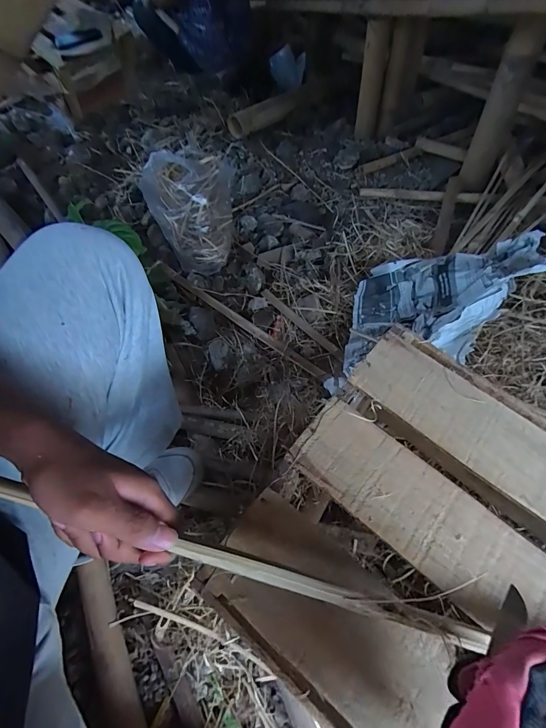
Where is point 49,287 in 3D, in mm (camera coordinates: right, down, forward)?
(-227, -77, 366)

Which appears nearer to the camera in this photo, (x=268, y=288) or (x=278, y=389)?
(x=278, y=389)

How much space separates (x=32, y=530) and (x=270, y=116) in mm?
1784

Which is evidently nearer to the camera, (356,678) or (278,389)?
(356,678)

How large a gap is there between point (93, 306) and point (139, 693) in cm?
62.2

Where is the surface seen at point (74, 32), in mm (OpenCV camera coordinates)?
(-956, -1598, 1741)

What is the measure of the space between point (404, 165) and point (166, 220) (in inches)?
38.75

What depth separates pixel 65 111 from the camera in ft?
5.735

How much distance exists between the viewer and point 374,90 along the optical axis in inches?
58.06

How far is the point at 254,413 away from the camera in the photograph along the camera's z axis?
78.1cm

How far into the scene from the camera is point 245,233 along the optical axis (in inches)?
49.70

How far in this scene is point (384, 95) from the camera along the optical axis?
148.2 centimetres

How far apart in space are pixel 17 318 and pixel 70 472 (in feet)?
0.674

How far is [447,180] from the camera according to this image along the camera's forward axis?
52.49 inches

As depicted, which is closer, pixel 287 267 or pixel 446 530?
pixel 446 530

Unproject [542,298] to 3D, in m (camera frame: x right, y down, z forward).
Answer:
(0.678, -0.166, 0.909)

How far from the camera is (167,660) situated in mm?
592

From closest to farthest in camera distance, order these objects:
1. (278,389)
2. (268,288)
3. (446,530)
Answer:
1. (446,530)
2. (278,389)
3. (268,288)

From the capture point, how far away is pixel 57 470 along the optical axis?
9.76 inches

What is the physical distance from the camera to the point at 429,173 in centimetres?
137.8

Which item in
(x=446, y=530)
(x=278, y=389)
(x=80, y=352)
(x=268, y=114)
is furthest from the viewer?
(x=268, y=114)

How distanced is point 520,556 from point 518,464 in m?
0.089

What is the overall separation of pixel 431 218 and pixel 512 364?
2.256 ft
